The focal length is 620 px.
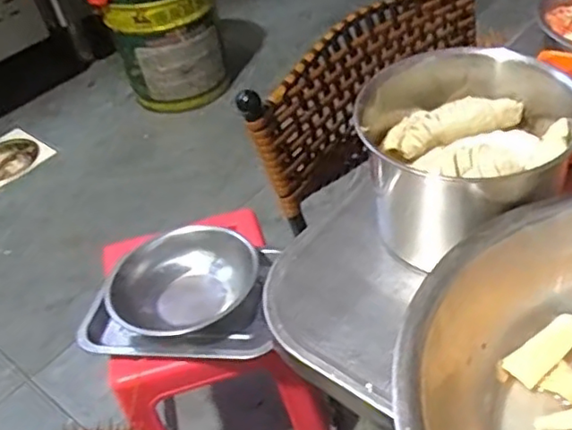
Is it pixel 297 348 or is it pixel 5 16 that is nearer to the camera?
pixel 297 348

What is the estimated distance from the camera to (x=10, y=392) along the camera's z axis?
1104 millimetres

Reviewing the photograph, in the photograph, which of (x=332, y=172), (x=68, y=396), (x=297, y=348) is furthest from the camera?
(x=68, y=396)

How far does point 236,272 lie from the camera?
0.809 m

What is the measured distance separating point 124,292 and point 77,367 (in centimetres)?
40.2

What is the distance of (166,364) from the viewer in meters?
0.740

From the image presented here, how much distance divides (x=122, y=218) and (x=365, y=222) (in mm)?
1021

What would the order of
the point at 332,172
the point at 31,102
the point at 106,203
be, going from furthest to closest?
the point at 31,102 → the point at 106,203 → the point at 332,172

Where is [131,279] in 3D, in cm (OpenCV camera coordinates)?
(-19.5, 8.2, 80.9)

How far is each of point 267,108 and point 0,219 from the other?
3.322 ft

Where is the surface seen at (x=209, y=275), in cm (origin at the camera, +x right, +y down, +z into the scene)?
(-9.7, 7.9, 81.8)

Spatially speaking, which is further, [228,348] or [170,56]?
[170,56]

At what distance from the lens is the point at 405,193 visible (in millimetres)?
473

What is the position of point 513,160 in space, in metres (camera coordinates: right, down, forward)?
(0.159, -0.038, 0.426)

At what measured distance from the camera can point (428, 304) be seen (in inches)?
13.80

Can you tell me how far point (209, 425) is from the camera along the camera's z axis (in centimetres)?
99.3

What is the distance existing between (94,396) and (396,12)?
29.29 inches

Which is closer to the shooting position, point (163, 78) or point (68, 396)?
point (68, 396)

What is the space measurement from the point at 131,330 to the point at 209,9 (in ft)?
3.461

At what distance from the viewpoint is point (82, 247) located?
1.360m

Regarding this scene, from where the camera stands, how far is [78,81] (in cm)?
186.2

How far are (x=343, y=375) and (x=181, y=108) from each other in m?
1.398

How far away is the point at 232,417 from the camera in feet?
3.451
